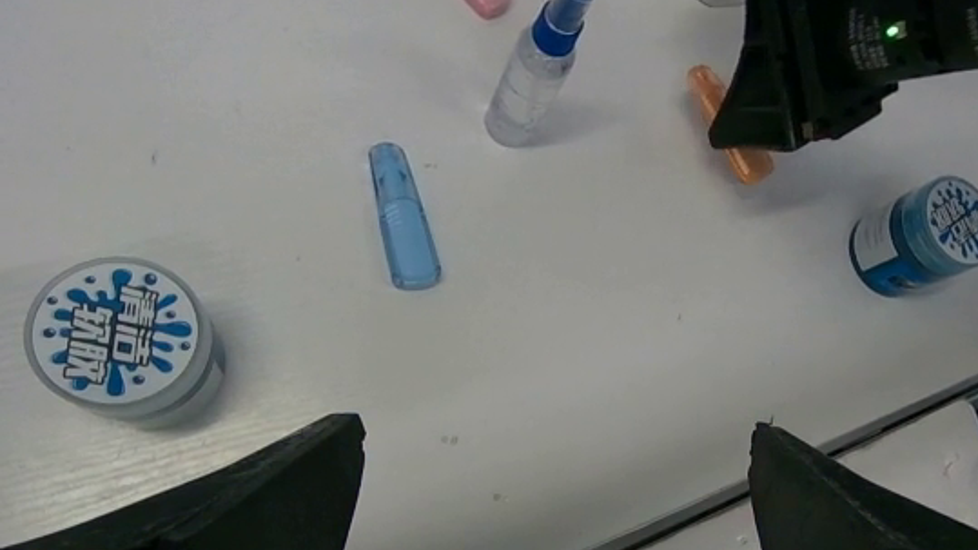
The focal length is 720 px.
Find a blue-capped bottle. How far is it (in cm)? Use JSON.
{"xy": [541, 58], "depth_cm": 35.7}
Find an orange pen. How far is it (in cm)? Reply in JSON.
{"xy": [752, 166], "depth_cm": 47.1}
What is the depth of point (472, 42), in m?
0.442
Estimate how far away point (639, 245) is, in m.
0.453
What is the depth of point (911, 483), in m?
0.481
